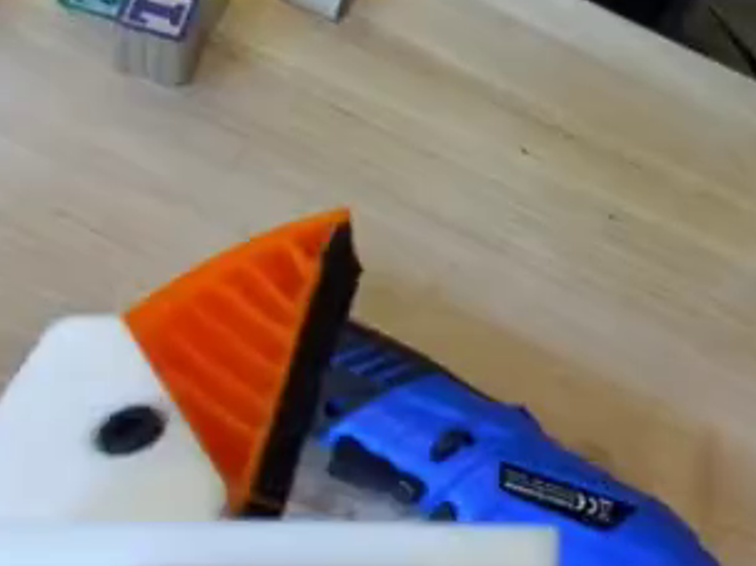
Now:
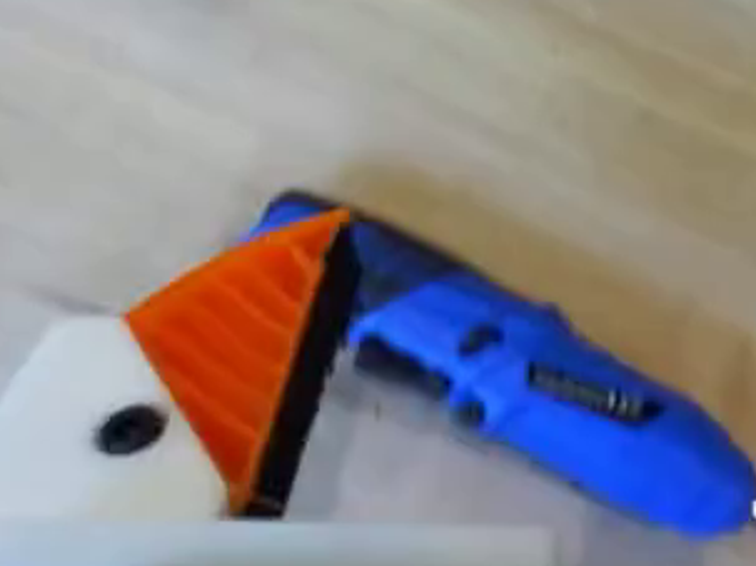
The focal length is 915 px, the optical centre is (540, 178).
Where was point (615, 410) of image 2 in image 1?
[585, 513]
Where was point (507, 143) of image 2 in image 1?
[480, 244]
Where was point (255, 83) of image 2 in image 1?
[236, 187]
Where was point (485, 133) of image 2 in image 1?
[458, 234]
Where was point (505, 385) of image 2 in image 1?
[477, 487]
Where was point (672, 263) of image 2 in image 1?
[640, 361]
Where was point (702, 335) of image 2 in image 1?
[670, 433]
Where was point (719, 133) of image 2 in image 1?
[685, 232]
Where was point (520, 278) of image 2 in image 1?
[492, 377]
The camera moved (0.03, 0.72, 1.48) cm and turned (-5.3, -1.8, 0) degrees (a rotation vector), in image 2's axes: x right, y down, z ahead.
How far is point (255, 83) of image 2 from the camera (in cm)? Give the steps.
Same point in image 1: (236, 187)
Lens distortion: small
Without the rotation = (236, 187) rotated by (5.3, 1.8, 0) degrees = (267, 103)
Shift in y = 103 - 83 = 20 px
Pixels from centre = 103 - 178 = -75 px
Depth = (focal length * move down - pixels from centre * move ahead) / shift = (915 * 0.72 - (-75) * 1.48) / 20 = (658.8 - (-111)) / 20 = 769.8 / 20 = 38.5 cm
